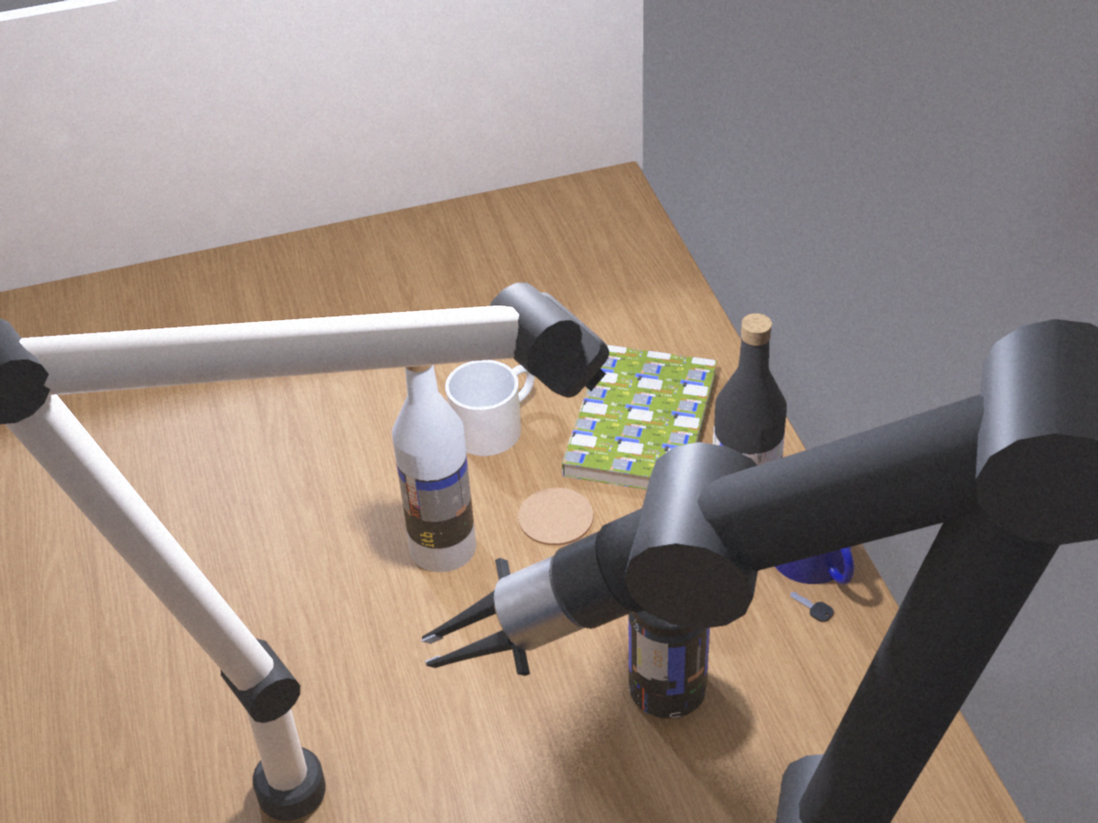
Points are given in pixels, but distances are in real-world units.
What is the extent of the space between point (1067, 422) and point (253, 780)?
0.92 m

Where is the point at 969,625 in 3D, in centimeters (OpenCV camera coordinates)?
(28.7, 14.6, 106.2)

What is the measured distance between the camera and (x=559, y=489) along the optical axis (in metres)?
1.82

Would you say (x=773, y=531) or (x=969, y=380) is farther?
(x=969, y=380)

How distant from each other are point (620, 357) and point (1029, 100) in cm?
197.4

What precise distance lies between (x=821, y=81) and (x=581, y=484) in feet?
6.79

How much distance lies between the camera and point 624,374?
1.93 m

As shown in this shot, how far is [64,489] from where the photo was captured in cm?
113.9

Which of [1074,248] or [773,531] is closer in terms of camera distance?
[773,531]

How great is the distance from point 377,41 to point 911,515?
49.34 inches

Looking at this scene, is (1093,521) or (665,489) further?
(665,489)

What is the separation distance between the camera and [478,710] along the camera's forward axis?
1607 mm

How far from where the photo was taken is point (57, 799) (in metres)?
1.55

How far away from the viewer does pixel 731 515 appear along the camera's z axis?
3.654 feet

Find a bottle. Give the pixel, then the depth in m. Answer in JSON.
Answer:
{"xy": [434, 475], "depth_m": 1.635}

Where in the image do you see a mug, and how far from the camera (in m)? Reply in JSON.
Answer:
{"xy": [488, 391], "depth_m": 1.912}

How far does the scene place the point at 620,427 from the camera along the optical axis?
1866 mm

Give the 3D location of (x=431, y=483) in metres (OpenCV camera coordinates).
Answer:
(-0.124, 0.076, 1.642)

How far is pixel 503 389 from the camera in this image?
1.90 metres
